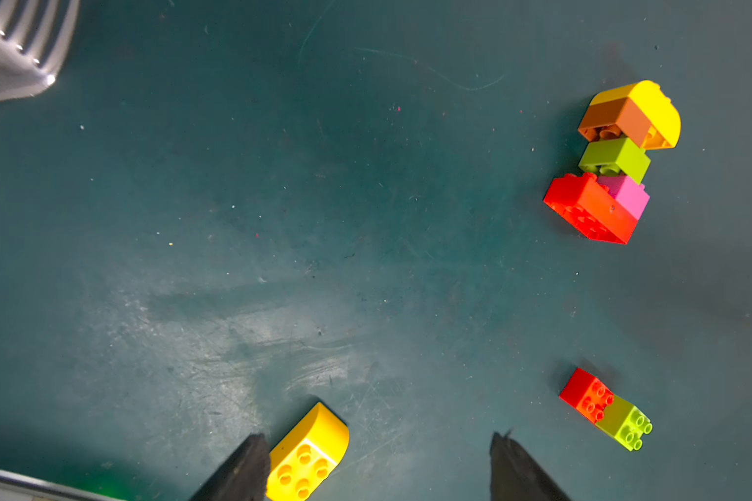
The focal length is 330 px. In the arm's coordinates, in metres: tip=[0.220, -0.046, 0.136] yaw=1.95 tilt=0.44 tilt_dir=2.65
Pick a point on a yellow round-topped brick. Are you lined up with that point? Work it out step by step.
Yellow round-topped brick: at (310, 450)
Spot straight below the gripper: (316, 316)
Gap right in the picture ≈ -0.009 m
Gap up in the picture ≈ -0.075 m
Picture right, in the arm's axes = (cos(yaw), sin(yaw)) = (cos(1.95), sin(1.95)) = (-0.370, 0.929)
Picture up, in the arm's axes = (-sin(yaw), cos(yaw)) = (-0.929, -0.370)
Move = gap right · picture right + gap up · picture up = -0.009 · (-0.370, 0.929) + (-0.075) · (-0.929, -0.370) = (0.073, 0.019) m
Goal = tip + move = (0.220, -0.046) + (0.073, 0.019) = (0.293, -0.027) m
Length of the move = √(0.073² + 0.019²) = 0.075 m
Lined up (within 0.02 m)? 0.075 ≥ 0.02, so no
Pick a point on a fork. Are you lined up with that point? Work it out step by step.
Fork: at (14, 68)
Spot straight below the gripper: (316, 316)
Gap right in the picture ≈ -0.128 m
Gap up in the picture ≈ 0.122 m
Picture right, in the arm's axes = (cos(yaw), sin(yaw)) = (cos(1.95), sin(1.95)) = (-0.370, 0.929)
Picture up, in the arm's axes = (-sin(yaw), cos(yaw)) = (-0.929, -0.370)
Move = gap right · picture right + gap up · picture up = -0.128 · (-0.370, 0.929) + 0.122 · (-0.929, -0.370) = (-0.066, -0.164) m
Goal = tip + move = (0.220, -0.046) + (-0.066, -0.164) = (0.154, -0.210) m
Length of the move = √((-0.066)² + (-0.164)²) = 0.177 m
Lined up (within 0.02 m)? 0.177 ≥ 0.02, so no
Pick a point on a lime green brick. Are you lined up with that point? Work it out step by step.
Lime green brick: at (612, 157)
Spot straight below the gripper: (316, 316)
Gap right in the picture ≈ 0.202 m
Gap up in the picture ≈ 0.095 m
Picture right, in the arm's axes = (cos(yaw), sin(yaw)) = (cos(1.95), sin(1.95)) = (-0.370, 0.929)
Picture up, in the arm's axes = (-sin(yaw), cos(yaw)) = (-0.929, -0.370)
Move = gap right · picture right + gap up · picture up = 0.202 · (-0.370, 0.929) + 0.095 · (-0.929, -0.370) = (-0.163, 0.153) m
Goal = tip + move = (0.220, -0.046) + (-0.163, 0.153) = (0.057, 0.107) m
Length of the move = √((-0.163)² + 0.153²) = 0.224 m
Lined up (within 0.02 m)? 0.224 ≥ 0.02, so no
